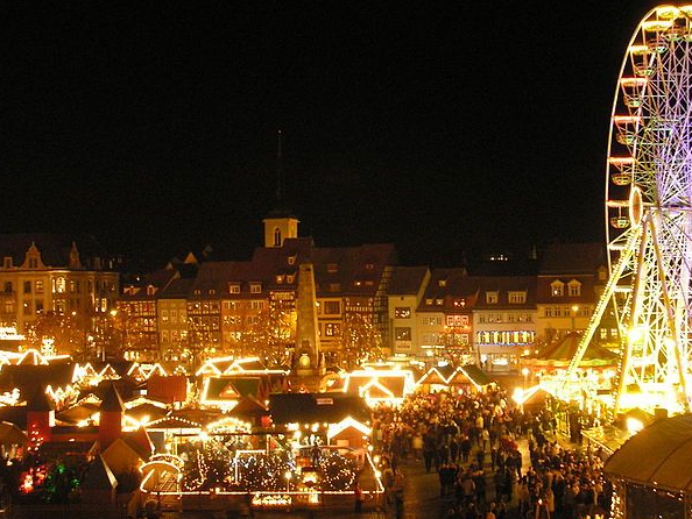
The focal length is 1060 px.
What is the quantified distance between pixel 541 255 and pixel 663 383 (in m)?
48.1

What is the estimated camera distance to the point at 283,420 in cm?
2768

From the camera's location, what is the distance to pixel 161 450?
28.1m

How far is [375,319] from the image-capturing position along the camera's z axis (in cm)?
7420

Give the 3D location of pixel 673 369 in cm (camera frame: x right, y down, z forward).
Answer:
(955, 321, 3070)

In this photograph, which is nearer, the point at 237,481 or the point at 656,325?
the point at 237,481

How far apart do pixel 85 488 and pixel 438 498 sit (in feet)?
26.1

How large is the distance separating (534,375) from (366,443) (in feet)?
55.8

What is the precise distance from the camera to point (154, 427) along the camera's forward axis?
27.4 m

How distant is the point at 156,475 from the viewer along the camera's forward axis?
24871mm

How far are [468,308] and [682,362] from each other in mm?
41762

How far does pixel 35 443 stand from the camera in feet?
93.8

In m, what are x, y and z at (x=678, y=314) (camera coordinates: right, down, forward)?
(9.54, 1.59, 30.26)

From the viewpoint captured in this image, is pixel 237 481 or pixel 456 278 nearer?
pixel 237 481

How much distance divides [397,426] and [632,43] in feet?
44.5

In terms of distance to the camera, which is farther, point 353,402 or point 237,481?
point 353,402

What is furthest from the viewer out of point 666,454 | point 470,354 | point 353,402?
point 470,354

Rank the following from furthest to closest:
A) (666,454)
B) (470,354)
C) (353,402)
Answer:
(470,354)
(353,402)
(666,454)

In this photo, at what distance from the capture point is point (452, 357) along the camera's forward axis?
65.8 meters

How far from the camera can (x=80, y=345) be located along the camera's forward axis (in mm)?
73210

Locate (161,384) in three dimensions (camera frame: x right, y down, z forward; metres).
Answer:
(-6.90, 4.68, 39.66)

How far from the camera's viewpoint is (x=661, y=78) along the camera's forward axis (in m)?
30.7

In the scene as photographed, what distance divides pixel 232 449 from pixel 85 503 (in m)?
5.34
